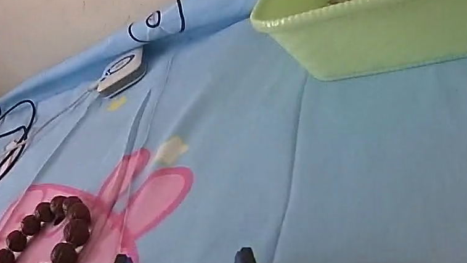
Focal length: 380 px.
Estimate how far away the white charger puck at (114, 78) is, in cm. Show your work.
Physical size ≈ 6.6 cm
Opposite edges: (96, 91), (144, 58)
Apparent size = √((144 − 96)² + (91 − 58)²) = 58 px
Distance = focal length × physical size / apparent size = 380 × 6.6 / 58 = 43.2 cm
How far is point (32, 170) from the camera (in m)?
0.385
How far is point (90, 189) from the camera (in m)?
0.286
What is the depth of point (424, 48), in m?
0.173
